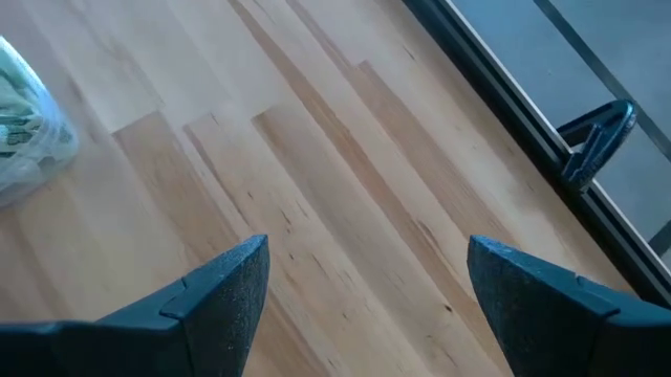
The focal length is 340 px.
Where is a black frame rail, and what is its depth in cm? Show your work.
Pixel: (627, 250)
Opposite edges: (530, 159), (559, 136)
Size in the image = √((559 - 530)² + (159 - 136)²) = 37 px
Actual size ≈ 3.0 cm
Depth = focal length · actual size / size in the image = 340 · 3.0 / 37 = 27.6 cm
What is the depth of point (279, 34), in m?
0.291
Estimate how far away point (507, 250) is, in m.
0.093
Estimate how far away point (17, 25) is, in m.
0.255
